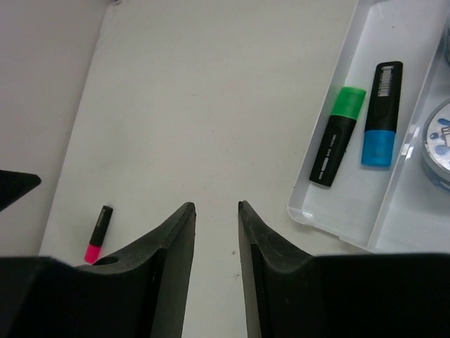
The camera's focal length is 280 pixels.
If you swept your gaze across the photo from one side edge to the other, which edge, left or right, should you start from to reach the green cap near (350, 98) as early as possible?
Right.
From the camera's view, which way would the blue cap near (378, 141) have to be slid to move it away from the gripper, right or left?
Right.
